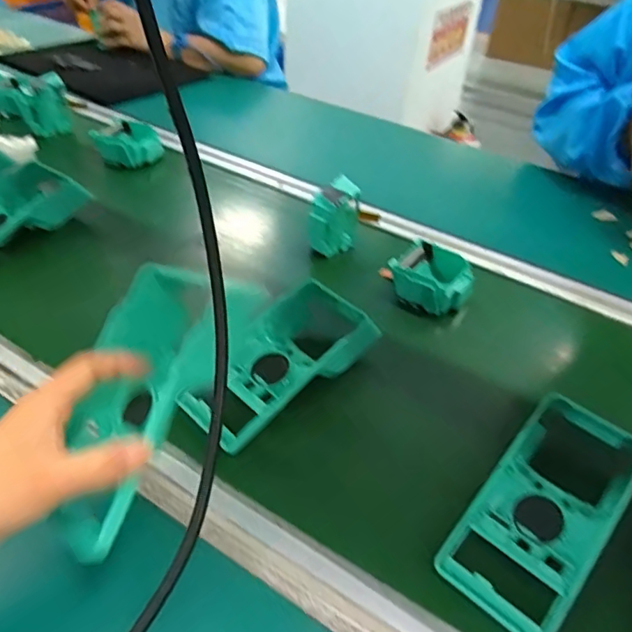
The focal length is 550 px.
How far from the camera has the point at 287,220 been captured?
81.6 centimetres

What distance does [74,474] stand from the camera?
0.29 meters

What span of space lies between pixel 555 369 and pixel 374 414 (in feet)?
0.69

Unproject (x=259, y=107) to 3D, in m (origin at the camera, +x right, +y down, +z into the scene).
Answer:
(-0.112, -0.413, 1.085)

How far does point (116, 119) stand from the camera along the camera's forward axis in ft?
2.94

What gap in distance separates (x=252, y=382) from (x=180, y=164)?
0.47 metres

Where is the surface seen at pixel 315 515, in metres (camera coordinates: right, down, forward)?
(0.000, 0.160, 0.439)

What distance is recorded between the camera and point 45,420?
0.990ft

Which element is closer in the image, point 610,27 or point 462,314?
point 462,314

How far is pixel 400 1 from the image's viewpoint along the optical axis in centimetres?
168.2

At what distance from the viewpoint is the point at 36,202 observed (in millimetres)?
625

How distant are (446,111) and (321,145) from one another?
0.89 m

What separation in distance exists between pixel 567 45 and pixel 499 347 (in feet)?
1.93

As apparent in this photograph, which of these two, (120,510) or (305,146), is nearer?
(120,510)

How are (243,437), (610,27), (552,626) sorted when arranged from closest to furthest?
(552,626) < (243,437) < (610,27)

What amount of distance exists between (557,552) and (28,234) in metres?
0.64

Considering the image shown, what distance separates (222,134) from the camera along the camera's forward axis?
1.06 m

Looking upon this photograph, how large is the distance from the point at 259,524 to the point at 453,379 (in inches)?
8.76

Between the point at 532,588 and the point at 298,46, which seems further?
the point at 298,46

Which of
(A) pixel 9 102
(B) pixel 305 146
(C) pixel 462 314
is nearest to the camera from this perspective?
(C) pixel 462 314

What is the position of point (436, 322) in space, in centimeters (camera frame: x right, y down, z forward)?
(13.1, 0.7, 59.7)

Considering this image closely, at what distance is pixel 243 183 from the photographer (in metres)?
0.78

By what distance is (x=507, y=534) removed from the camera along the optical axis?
1.269 feet
